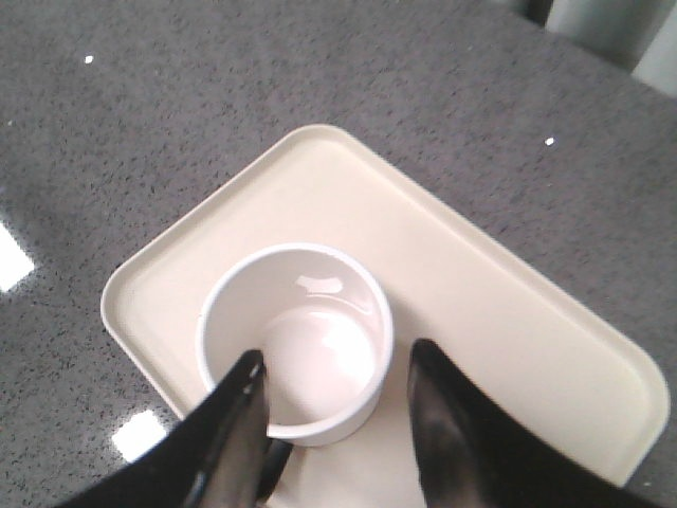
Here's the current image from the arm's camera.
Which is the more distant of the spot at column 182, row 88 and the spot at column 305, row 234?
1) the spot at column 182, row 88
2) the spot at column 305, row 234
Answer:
1)
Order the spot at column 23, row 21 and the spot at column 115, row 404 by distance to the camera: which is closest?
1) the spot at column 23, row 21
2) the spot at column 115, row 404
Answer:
2)
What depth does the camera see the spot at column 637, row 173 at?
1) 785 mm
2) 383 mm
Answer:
2)
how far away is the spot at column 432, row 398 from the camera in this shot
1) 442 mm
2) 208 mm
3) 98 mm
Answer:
3)
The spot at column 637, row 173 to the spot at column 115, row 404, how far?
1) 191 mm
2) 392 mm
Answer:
2)
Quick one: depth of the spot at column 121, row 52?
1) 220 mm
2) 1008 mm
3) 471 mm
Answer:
3)
